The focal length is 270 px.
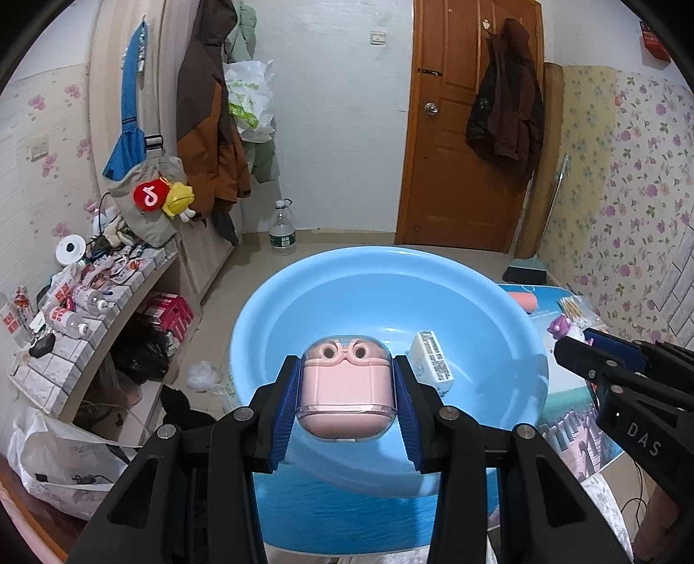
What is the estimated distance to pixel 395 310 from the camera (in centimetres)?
30.7

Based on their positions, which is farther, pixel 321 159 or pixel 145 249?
pixel 321 159

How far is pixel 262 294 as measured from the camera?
225 millimetres

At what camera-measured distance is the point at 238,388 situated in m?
0.147

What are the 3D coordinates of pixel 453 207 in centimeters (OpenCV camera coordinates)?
(67.8, -55.1, 153.6)

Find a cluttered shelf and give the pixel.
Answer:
[87, 286]

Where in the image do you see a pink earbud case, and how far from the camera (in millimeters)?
(347, 395), 95 millimeters

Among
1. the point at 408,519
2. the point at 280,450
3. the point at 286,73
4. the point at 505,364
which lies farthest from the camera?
the point at 286,73

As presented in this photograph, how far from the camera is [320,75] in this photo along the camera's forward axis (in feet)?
3.474

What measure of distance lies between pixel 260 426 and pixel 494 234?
1.964 meters

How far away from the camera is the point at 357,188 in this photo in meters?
1.495

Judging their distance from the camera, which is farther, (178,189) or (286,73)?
(286,73)

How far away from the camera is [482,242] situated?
1.686m

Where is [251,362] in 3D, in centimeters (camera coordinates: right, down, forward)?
(-6.6, 4.7, 17.3)

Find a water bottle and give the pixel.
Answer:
(282,234)

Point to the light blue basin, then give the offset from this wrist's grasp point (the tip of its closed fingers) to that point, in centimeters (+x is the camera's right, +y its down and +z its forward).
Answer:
(391, 278), offset (5.1, -5.2, 17.0)

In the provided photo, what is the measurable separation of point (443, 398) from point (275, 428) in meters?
0.223

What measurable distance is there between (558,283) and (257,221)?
1948 mm

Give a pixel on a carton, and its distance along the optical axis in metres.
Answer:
[432, 362], 0.223 metres

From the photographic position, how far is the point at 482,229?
5.336 feet

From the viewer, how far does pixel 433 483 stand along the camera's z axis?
0.102m

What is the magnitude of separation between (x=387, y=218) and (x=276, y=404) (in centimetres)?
164.2
